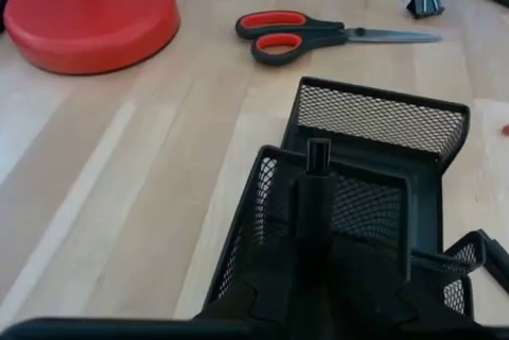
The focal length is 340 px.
Q1. left/right + up/down from the tool axis to the black pen at (313, 197)
Use m. No need to be exact. Reply in plain English.
A1. Jog 0.00m right and 0.02m up.

